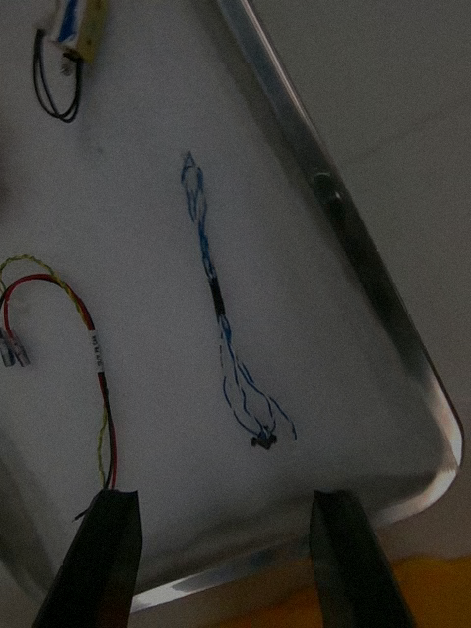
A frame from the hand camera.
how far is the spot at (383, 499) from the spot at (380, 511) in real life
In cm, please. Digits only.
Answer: 1.0
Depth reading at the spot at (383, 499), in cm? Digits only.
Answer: 19.0
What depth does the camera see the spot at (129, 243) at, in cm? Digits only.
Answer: 19.9
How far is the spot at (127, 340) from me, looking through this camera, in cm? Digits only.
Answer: 21.0
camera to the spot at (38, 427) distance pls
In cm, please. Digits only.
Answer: 22.9
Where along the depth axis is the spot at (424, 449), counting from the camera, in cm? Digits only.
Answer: 20.2
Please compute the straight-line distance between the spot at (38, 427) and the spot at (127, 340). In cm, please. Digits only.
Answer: 8.1
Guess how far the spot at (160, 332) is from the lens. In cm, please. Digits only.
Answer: 20.6
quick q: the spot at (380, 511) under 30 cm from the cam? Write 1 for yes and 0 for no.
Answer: 1
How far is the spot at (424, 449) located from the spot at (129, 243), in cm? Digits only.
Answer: 18.7
